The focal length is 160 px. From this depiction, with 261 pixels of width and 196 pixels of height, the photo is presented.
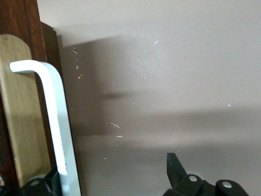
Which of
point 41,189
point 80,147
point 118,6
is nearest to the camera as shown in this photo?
point 41,189

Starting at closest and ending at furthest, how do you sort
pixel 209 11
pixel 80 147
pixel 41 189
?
pixel 41 189, pixel 209 11, pixel 80 147

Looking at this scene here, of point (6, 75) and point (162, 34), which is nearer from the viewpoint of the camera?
point (6, 75)

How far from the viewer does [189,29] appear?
23.1 centimetres

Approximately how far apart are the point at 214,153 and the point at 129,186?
6.16 inches

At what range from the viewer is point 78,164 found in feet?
0.443

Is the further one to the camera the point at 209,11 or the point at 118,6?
the point at 118,6

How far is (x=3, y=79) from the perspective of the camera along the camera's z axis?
0.360 ft

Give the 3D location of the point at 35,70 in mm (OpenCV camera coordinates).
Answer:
(-69, -21, 112)

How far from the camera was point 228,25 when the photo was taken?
0.723 ft

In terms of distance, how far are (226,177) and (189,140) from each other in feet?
0.264

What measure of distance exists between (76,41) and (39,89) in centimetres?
16.5

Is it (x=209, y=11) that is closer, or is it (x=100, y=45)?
(x=209, y=11)

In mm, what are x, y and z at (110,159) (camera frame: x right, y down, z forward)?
(-38, 107, 284)

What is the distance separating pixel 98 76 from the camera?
0.270 meters

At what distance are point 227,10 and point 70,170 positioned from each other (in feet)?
0.894

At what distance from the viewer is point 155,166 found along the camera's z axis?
0.879ft

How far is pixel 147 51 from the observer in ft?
0.814

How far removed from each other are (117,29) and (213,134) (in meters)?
0.225

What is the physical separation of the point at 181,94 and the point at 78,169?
17.9cm

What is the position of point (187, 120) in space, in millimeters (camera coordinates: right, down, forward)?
(88, 32, 247)

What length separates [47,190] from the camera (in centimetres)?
8.5

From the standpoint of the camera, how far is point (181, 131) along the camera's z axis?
0.825 feet
